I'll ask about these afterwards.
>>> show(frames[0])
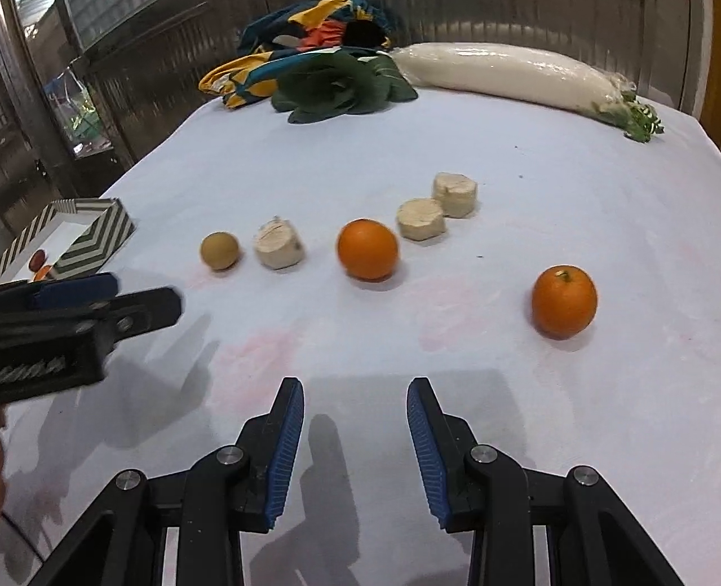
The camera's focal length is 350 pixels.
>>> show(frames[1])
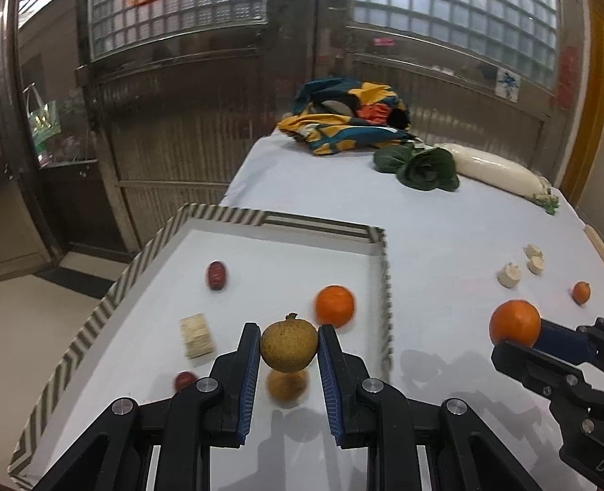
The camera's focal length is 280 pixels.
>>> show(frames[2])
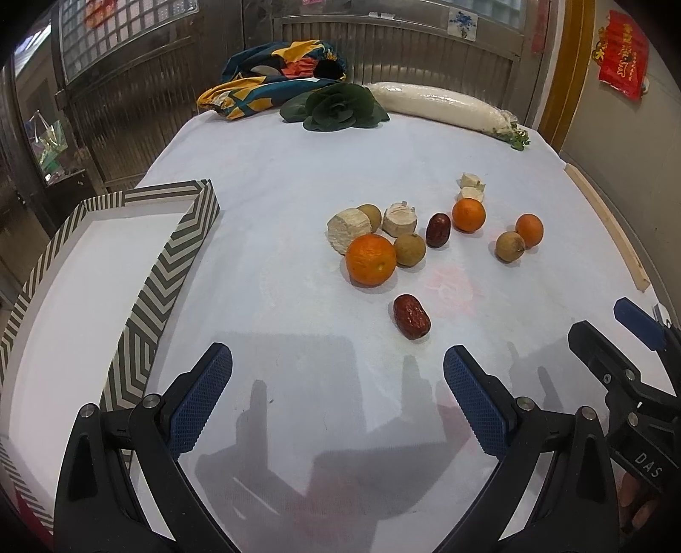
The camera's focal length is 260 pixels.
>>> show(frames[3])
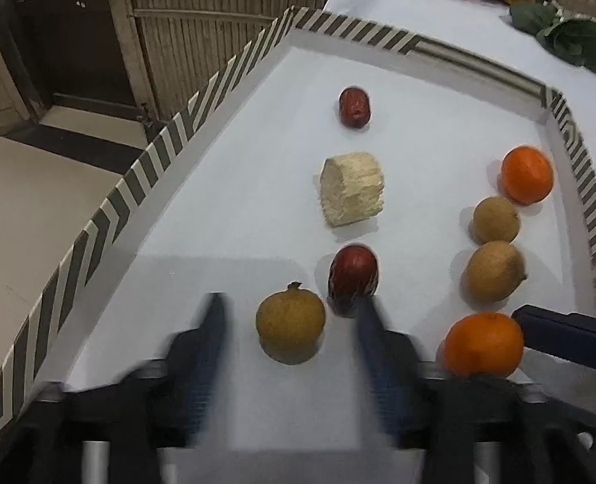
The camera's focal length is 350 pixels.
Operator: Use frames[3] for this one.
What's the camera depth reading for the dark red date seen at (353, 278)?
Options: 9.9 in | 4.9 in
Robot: 4.9 in
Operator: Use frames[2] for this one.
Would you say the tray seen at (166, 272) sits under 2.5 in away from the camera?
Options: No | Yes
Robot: No
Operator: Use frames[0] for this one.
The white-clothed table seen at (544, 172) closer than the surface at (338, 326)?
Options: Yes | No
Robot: No
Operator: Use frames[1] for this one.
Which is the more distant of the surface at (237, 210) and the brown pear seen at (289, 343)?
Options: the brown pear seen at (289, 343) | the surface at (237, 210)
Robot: the surface at (237, 210)
